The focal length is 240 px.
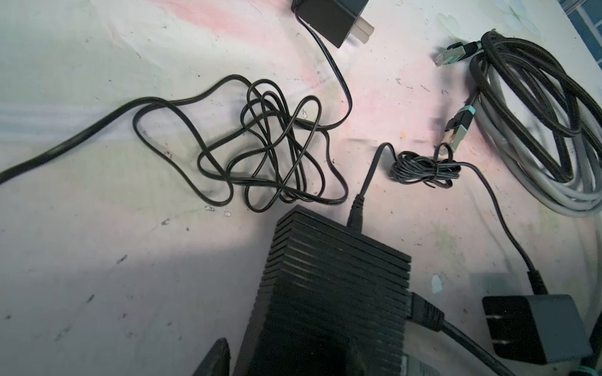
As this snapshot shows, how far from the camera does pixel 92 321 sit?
87 millimetres

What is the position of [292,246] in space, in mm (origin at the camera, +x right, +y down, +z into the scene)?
(-4, 23, 101)

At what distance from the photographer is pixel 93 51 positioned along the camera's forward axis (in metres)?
0.13

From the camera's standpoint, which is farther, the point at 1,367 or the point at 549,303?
the point at 549,303

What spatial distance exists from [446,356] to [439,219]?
0.08 m

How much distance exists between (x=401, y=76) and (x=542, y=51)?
180 mm

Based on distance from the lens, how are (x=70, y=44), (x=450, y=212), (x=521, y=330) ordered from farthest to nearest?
(x=450, y=212) > (x=521, y=330) > (x=70, y=44)

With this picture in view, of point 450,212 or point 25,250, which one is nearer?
point 25,250

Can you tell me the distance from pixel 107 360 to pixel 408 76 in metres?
0.28

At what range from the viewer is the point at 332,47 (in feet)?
0.68

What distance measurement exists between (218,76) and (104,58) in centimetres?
5.9

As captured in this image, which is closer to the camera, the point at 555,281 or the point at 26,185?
the point at 26,185

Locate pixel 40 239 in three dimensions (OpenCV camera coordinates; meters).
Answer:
(-0.106, 0.019, 0.091)

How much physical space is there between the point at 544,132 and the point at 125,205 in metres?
0.41

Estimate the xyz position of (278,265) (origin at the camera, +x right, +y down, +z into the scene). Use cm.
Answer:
(-1.0, 3.1, 9.9)

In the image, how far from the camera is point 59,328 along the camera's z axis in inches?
3.25

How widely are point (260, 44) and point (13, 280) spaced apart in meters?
0.18

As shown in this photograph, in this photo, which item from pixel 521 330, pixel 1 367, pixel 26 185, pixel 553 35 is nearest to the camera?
pixel 1 367

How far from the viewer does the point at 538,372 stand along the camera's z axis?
169 millimetres

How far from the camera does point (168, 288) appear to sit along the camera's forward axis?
0.332 ft

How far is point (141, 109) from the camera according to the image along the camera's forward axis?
0.414ft

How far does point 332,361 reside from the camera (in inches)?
3.60

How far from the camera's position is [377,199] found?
0.549ft
